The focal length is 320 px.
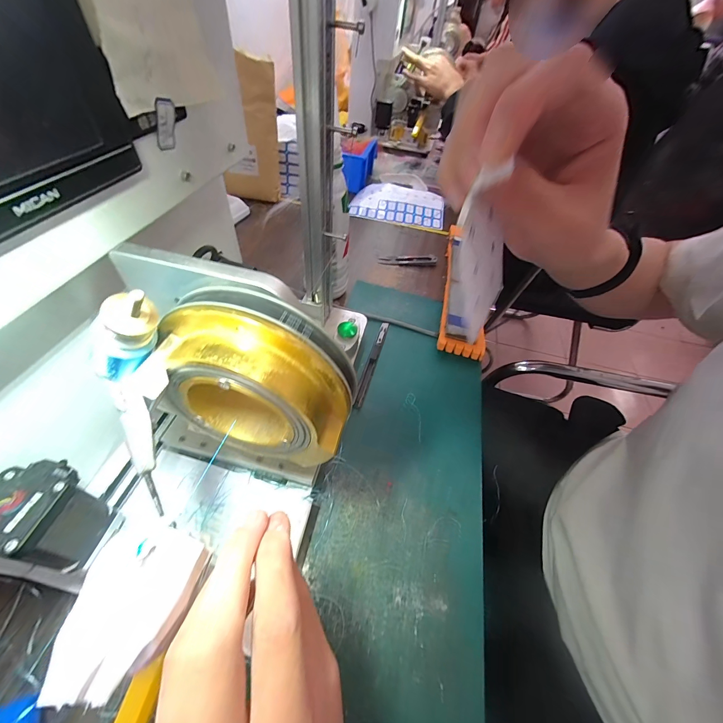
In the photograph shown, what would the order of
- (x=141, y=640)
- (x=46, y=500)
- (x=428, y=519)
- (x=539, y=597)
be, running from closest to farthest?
(x=141, y=640)
(x=46, y=500)
(x=428, y=519)
(x=539, y=597)

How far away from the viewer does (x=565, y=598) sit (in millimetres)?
317

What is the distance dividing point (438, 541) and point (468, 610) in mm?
52

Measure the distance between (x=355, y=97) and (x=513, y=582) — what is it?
3.312 feet

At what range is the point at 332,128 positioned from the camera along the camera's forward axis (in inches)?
10.80

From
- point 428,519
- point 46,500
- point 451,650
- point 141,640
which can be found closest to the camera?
point 141,640

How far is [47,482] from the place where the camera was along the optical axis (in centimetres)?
18.9

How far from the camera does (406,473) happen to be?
1.054 ft

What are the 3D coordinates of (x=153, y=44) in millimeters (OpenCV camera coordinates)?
(-121, -183, 186)

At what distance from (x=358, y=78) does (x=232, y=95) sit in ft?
2.16

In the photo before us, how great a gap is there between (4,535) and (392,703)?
260 millimetres

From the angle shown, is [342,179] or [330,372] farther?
[342,179]

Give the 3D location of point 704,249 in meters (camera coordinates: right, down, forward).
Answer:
(0.322, -0.105, 0.302)

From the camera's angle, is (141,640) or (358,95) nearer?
(141,640)

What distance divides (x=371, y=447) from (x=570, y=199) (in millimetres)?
262

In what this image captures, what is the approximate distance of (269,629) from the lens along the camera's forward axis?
0.12 metres

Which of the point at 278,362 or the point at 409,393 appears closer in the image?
the point at 278,362

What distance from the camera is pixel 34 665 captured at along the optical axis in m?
0.22

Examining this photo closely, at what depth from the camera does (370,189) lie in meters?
0.70

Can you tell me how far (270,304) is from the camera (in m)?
0.17

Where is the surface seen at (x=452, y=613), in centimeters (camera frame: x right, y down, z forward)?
(7.3, 20.1, 25.7)

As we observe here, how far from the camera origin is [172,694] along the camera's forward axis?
11.6cm

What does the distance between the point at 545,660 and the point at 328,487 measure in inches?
10.90
